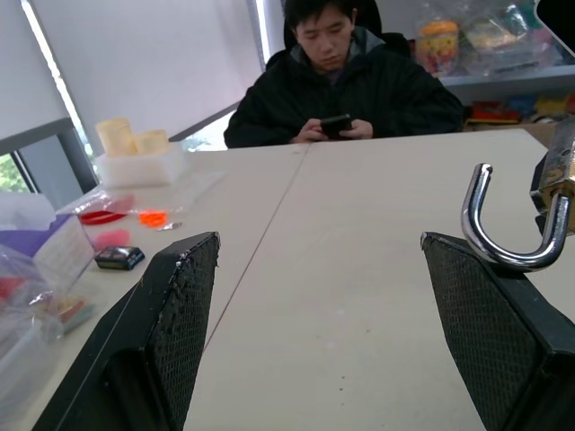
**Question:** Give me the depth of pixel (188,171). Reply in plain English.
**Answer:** Its depth is about 64.3 cm.

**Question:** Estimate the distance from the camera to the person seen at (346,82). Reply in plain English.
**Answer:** The depth is 96.6 cm.

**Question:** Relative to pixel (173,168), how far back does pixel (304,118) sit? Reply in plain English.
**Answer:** Just about 35.1 cm.

